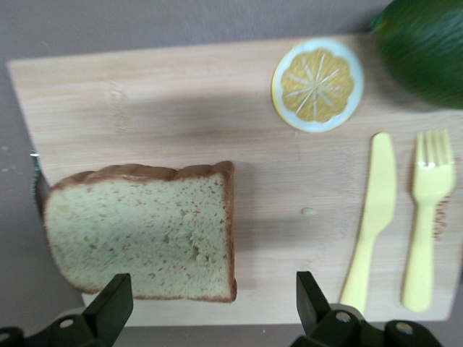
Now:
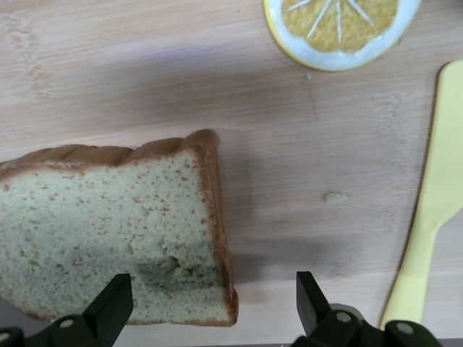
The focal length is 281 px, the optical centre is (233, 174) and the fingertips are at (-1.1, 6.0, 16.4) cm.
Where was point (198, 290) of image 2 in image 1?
[211, 272]
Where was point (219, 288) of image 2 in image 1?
[226, 272]
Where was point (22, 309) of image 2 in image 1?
[73, 284]
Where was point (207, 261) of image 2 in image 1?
[220, 250]
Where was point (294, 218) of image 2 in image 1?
[280, 225]
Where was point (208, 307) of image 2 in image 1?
[216, 286]
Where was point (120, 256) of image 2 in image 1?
[159, 244]
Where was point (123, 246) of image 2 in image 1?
[162, 237]
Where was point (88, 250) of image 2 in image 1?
[136, 238]
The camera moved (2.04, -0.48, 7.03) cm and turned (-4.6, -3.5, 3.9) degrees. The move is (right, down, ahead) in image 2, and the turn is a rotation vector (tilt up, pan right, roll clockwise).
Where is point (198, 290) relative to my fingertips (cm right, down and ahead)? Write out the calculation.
Match in image 1: (211, 272)
Lens distortion: small
Corrected for the turn = (211, 272) rotated by (4.6, 3.5, -3.9) degrees = (234, 248)
Parallax in y = 248 - 290 = -42 px
Pixels from centre = 248 - 174 = 74 px
Depth = (focal length · move down - pixels from centre · move ahead) / parallax = (281 · (-0.48) - 74 · 7.03) / (-42) = (-134.88 - 520.22) / (-42) = -655.1 / (-42) = 15.6 cm
Right of the camera = (x - centre x) · depth / focal length = (198 - 233) · 15.6 / 281 = -1.9 cm
Down from the camera = (y - centre y) · depth / focal length = (290 - 174) · 15.6 / 281 = 6.4 cm
From the fingertips = (right, down, depth) - fingertips = (-1.9, 6.4, 15.6) - (-1.1, 6.0, 16.4) = (-0.8, 0.4, -0.8) cm
Between the fingers? yes
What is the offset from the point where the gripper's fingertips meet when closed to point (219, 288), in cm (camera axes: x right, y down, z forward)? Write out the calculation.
Match in image 1: (226, 272)
Lens distortion: small
Corrected for the turn = (226, 272) rotated by (4.6, 3.5, -3.9) degrees = (249, 247)
Parallax in y = 247 - 288 = -41 px
Pixels from centre = 247 - 174 = 73 px
Depth = (focal length · move down - pixels from centre · move ahead) / parallax = (281 · (-0.48) - 73 · 7.03) / (-41) = (-134.88 - 513.19) / (-41) = -648.07 / (-41) = 15.8 cm
Right of the camera = (x - centre x) · depth / focal length = (219 - 233) · 15.8 / 281 = -0.8 cm
Down from the camera = (y - centre y) · depth / focal length = (288 - 174) · 15.8 / 281 = 6.4 cm
From the fingertips = (right, down, depth) - fingertips = (-0.8, 6.4, 15.8) - (-1.1, 6.0, 16.4) = (0.3, 0.4, -0.6) cm
Between the fingers? yes
